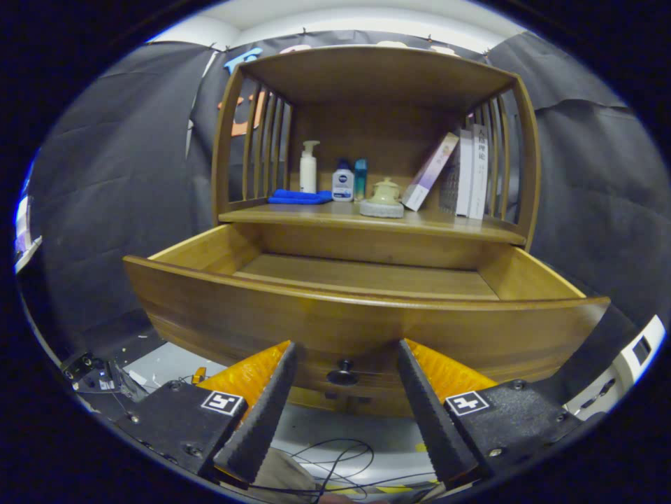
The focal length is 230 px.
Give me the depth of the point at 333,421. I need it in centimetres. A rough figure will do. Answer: 45 centimetres
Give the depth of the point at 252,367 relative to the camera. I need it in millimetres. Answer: 104 millimetres
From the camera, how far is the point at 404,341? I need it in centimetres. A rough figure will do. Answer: 13 centimetres
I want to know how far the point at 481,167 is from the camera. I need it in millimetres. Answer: 398 millimetres
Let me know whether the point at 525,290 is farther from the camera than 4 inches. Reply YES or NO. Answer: YES
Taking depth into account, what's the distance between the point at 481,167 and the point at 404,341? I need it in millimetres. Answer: 487 millimetres
